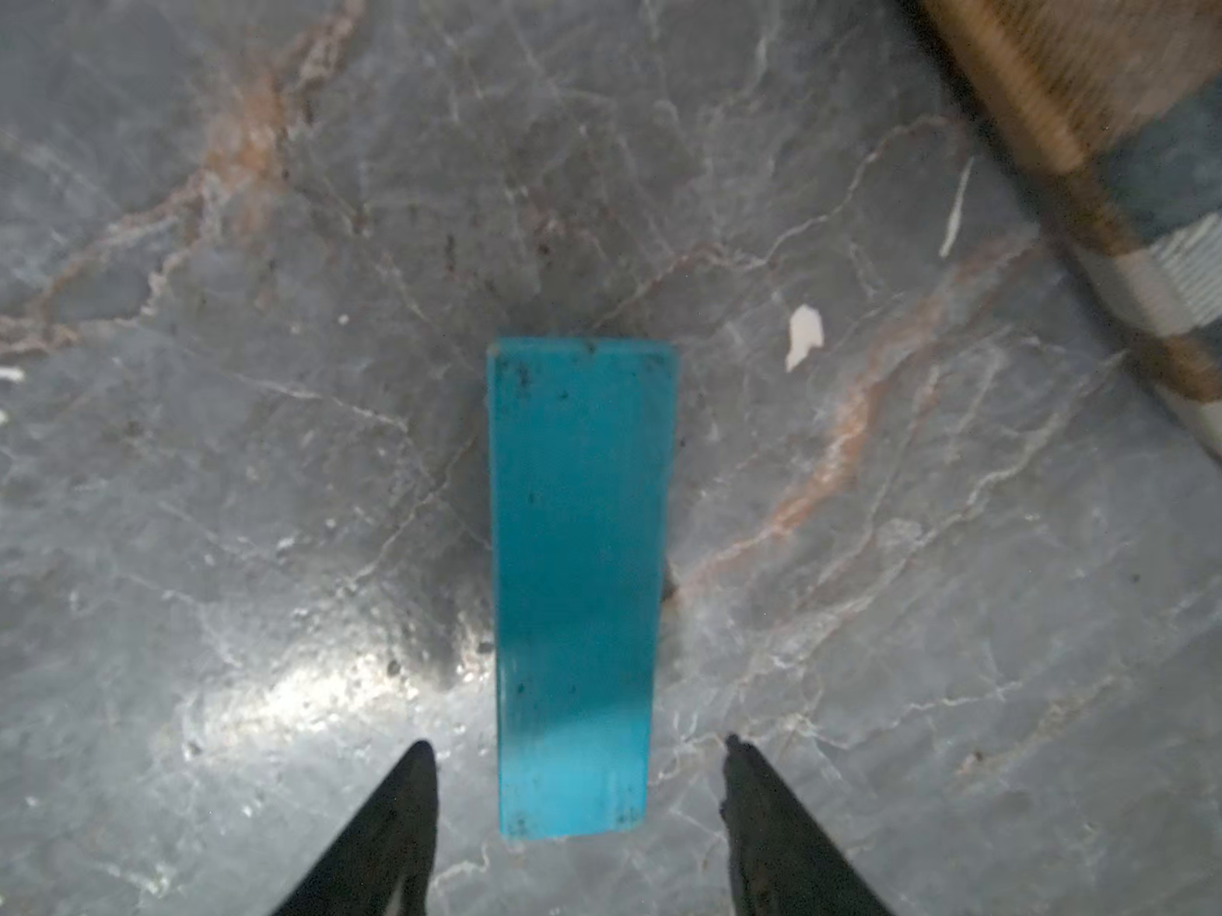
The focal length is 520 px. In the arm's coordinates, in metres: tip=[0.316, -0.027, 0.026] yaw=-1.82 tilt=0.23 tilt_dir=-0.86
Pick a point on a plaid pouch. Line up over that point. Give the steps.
Plaid pouch: pixel (1181, 114)
Where the gripper would land: (593, 755)
Error right in the image ~ 0.075 m
Error up in the image ~ 0.098 m
Image right, in the arm's axes = (cos(yaw), sin(yaw)) = (cos(-1.82), sin(-1.82)) = (-0.247, -0.969)
Image up, in the arm's axes = (-sin(yaw), cos(yaw)) = (0.969, -0.247)
Move = error right * image right + error up * image up = 0.075 * (-0.247, -0.969) + 0.098 * (0.969, -0.247) = (0.076, -0.097) m
Target = tip + move = (0.316, -0.027) + (0.076, -0.097) = (0.392, -0.124) m
Length of the move = sqrt(0.076**2 + (-0.097)**2) = 0.123 m
Lined up already (within 0.02 m)? 0.123 >= 0.02, so no
